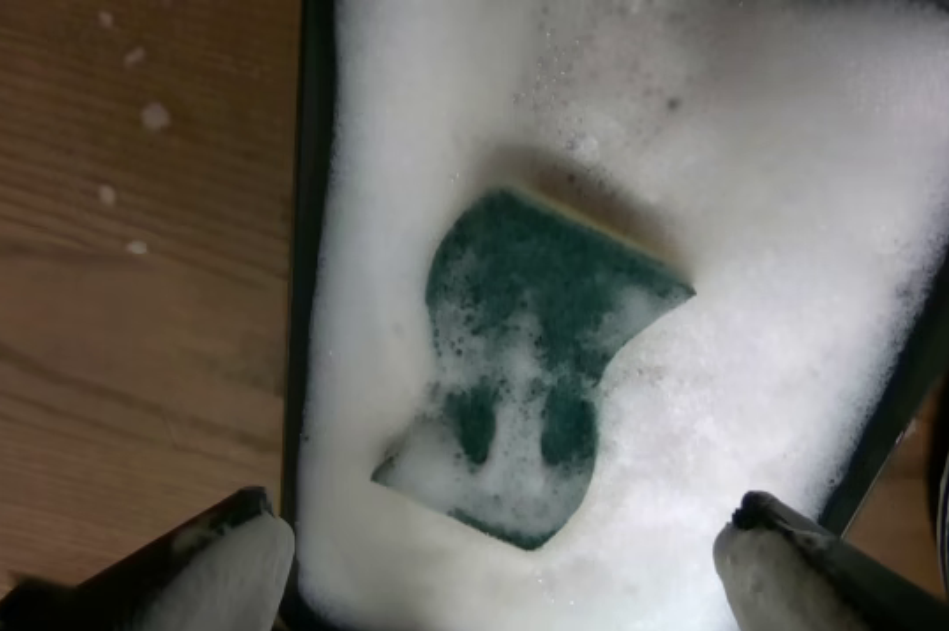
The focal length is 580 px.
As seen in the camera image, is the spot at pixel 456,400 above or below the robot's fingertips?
In the camera image, the spot at pixel 456,400 is above the robot's fingertips.
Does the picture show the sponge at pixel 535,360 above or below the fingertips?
The sponge at pixel 535,360 appears above the fingertips in the picture.
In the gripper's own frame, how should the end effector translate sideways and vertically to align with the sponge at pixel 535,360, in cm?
Move 1.2 cm to the right and 2.8 cm down.
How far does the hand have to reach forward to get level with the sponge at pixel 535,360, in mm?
Roughly 102 mm.
